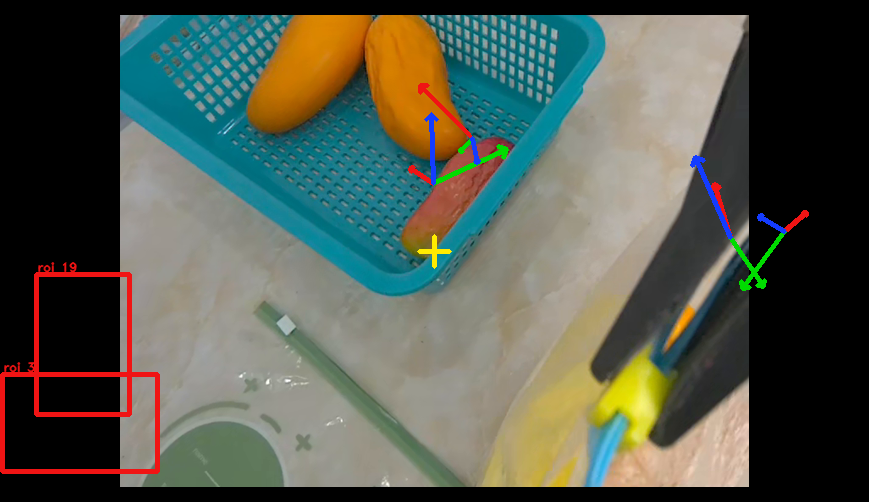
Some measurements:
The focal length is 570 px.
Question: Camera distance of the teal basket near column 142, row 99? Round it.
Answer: Estimated at 52 centimeters.

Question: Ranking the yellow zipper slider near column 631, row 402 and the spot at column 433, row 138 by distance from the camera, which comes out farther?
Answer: The spot at column 433, row 138 lies farther out.

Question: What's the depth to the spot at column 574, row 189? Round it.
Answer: That's 49 centimeters.

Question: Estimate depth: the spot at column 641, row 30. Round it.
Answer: I'd estimate 55 centimeters.

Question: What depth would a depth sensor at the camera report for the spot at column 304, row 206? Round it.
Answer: Its depth is about 53 centimeters.

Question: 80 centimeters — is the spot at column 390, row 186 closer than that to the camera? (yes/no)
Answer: Yes

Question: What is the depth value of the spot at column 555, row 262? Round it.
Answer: The camera is 46 centimeters from the spot at column 555, row 262.

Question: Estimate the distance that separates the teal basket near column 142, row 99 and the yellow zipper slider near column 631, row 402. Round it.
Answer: I get 52 centimeters.

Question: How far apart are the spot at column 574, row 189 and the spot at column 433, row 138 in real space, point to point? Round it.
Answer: My estimate is 13 centimeters.

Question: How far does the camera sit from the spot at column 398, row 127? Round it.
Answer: That's 50 centimeters.

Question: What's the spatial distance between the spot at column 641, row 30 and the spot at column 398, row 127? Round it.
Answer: roughly 27 centimeters

